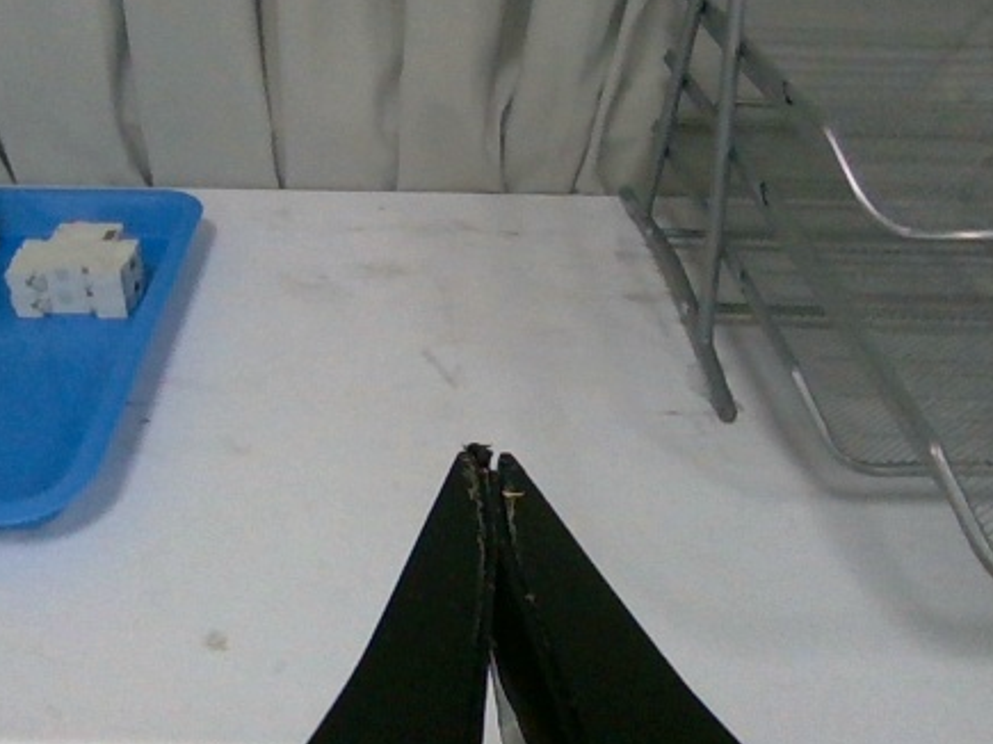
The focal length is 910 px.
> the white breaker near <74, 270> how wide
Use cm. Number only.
8.3
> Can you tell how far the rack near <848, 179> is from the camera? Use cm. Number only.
39.4
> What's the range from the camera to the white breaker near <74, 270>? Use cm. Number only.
57.7
